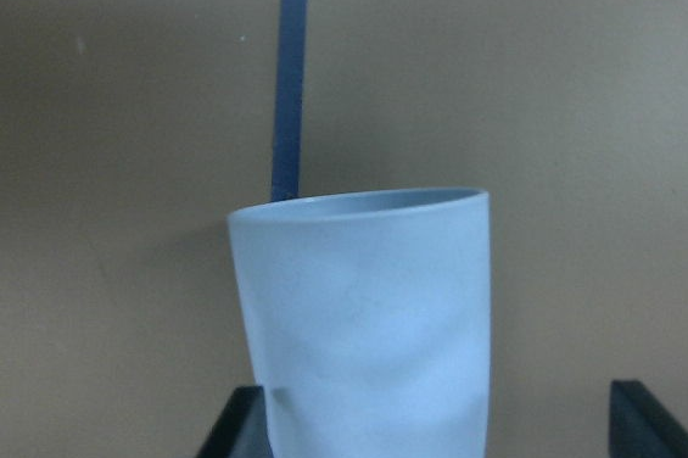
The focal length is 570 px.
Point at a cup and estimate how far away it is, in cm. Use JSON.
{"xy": [363, 288], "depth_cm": 14.5}
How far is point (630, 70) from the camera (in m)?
0.230
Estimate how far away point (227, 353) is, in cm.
20.3
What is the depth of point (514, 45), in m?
0.223
